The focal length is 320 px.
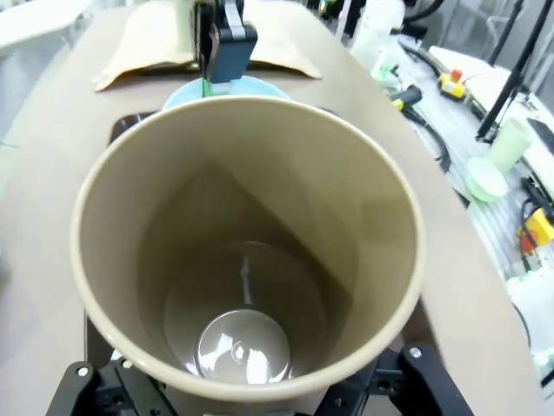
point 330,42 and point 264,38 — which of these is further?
point 330,42

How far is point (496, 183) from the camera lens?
58.0cm

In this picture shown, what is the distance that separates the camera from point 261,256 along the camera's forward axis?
0.167m

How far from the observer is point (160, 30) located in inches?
22.29

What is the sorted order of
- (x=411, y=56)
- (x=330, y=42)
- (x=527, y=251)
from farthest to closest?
(x=411, y=56)
(x=330, y=42)
(x=527, y=251)

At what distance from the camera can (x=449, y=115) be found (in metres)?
0.826

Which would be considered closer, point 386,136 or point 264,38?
point 386,136

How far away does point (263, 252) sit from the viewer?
166mm

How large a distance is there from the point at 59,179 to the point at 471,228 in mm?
516

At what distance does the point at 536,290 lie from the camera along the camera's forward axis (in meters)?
0.379

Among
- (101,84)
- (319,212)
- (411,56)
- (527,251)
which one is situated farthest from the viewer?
(411,56)

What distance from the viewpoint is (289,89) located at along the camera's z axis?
0.480 m

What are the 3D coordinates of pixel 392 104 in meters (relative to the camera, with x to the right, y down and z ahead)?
(0.201, -0.179, 0.506)

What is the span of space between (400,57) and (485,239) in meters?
0.582

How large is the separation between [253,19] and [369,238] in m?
0.689

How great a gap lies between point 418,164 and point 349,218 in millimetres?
349

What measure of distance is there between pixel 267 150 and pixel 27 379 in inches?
10.85

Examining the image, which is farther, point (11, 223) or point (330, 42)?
point (330, 42)

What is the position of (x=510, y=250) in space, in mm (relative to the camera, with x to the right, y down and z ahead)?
(498, 86, 539)

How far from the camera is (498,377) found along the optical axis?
240 mm

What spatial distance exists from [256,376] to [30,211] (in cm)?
30.4

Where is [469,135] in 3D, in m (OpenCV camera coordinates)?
(0.555, -0.211, 0.781)

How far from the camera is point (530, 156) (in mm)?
693
